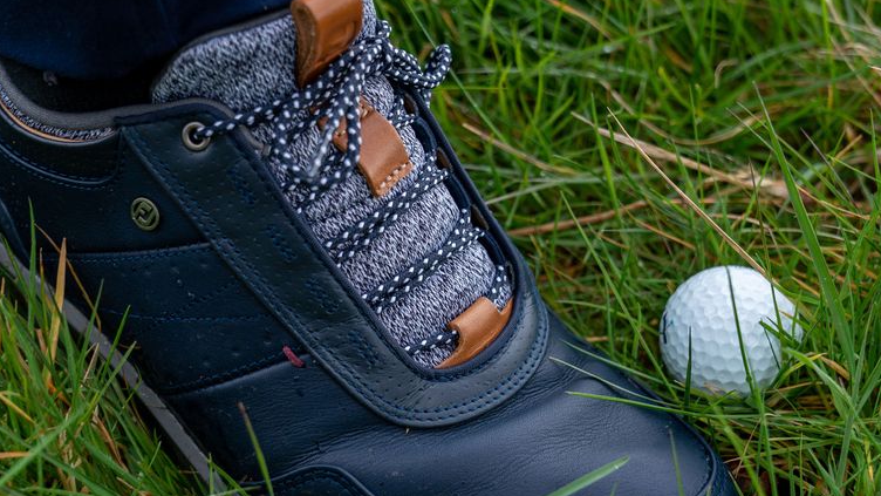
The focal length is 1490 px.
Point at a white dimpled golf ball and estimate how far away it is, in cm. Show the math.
Pixel: (718, 328)
Endpoints: (663, 361), (787, 299)
Size in the image = sqrt((787 - 663)**2 + (361 - 299)**2) = 139 px
Real size ~ 4.3 cm
Depth = focal length * real size / size in the image = 1490 * 4.3 / 139 = 46.1 cm
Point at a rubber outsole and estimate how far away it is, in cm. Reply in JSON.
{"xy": [162, 414], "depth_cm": 44.3}
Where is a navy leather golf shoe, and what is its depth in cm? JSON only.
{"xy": [327, 306], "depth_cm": 41.1}
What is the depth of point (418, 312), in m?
0.430
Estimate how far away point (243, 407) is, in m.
0.422
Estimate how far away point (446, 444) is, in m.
0.415
